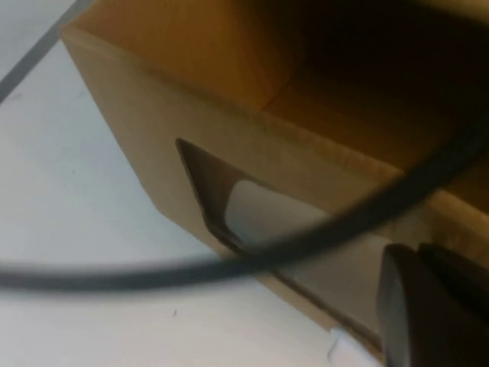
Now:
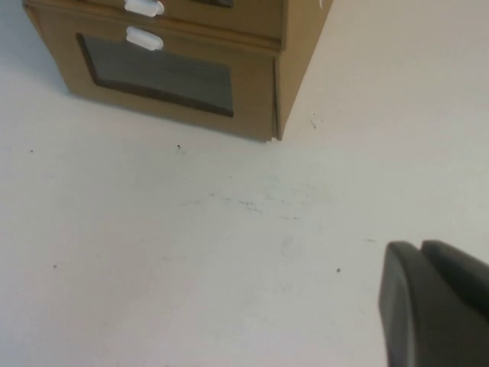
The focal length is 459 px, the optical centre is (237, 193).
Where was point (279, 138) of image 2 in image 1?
out of view
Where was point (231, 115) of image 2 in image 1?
out of view
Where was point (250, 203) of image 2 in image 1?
out of view
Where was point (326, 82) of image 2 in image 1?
out of view
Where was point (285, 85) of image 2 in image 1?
out of view
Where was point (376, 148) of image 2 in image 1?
out of view
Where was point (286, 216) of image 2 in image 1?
out of view
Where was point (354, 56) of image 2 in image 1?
out of view
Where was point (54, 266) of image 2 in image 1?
out of view
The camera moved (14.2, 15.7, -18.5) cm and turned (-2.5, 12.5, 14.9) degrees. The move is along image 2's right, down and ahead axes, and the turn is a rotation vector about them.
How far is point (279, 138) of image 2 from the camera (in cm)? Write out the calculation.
In image 1: out of view, so can't triangulate
Depth ≈ 55.0 cm
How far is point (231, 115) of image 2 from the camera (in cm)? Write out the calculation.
In image 1: out of view, so can't triangulate
Depth ≈ 53.4 cm
